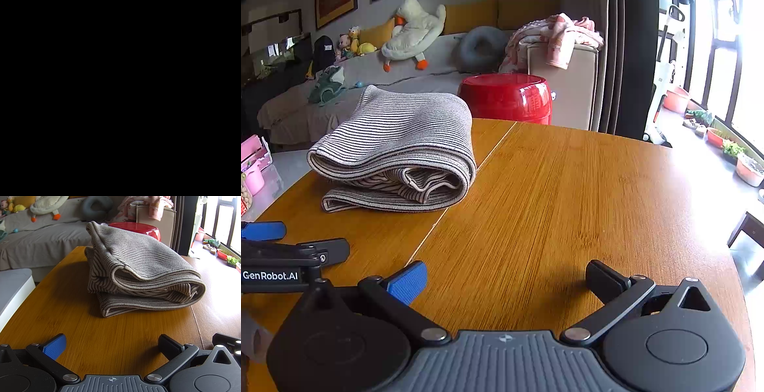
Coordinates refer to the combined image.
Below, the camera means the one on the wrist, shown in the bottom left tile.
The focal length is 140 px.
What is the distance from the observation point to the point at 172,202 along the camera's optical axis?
840 mm

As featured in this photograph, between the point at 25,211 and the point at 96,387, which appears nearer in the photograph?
the point at 96,387

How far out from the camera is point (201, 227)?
10.622ft

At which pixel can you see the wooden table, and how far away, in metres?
(77, 332), 0.161 metres

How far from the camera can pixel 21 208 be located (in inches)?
48.15

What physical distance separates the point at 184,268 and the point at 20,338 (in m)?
0.241

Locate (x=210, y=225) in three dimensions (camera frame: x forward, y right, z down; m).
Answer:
(2.846, 2.359, -1.814)

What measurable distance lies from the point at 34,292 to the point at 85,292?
0.308 ft

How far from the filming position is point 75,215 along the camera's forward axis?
125.9cm

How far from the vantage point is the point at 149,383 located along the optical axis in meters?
0.057

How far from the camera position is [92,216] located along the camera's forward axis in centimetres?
119.5

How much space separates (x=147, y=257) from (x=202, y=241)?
353.5 centimetres

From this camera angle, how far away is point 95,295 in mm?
219

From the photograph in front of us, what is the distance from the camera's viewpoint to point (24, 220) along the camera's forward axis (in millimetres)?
1269

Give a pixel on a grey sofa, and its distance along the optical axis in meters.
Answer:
[39,238], 0.894 meters

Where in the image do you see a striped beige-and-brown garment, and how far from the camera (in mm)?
[138, 271], 171 mm

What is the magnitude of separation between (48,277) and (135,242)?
0.181 m

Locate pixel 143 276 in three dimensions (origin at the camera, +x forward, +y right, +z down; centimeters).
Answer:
(16.5, 2.7, -2.0)

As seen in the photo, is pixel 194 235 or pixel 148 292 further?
pixel 194 235

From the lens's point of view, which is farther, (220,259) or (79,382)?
(220,259)
